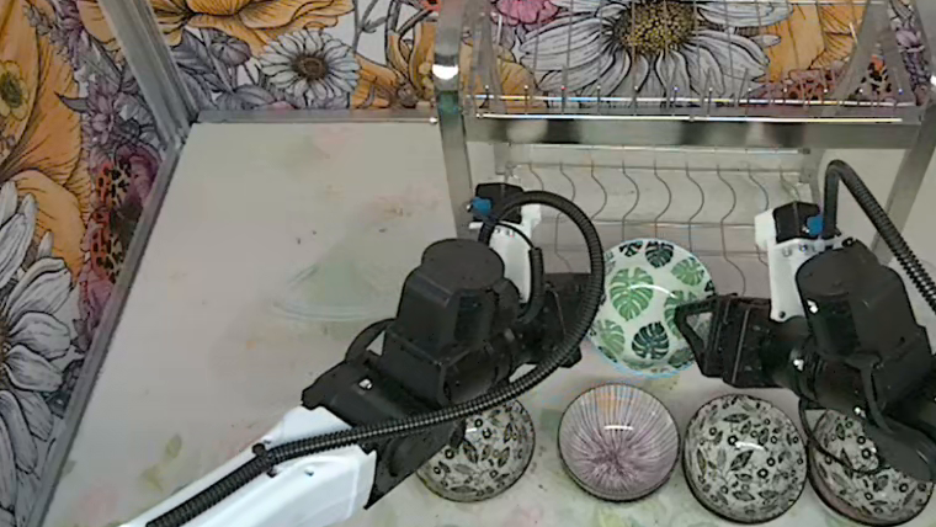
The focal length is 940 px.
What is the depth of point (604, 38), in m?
1.176
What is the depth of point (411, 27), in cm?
116.6
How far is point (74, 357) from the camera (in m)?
1.022
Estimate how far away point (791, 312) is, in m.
0.730
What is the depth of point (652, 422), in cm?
90.7
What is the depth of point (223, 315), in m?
1.021
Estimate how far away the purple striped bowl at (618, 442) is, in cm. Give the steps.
Endpoints: (575, 485), (661, 400)
Real span ≈ 11.3 cm
Span in pixels = √((661 - 575)² + (485 - 400)²) = 121 px
Depth = focal length × real span / span in pixels = 940 × 11.3 / 121 = 87.8 cm
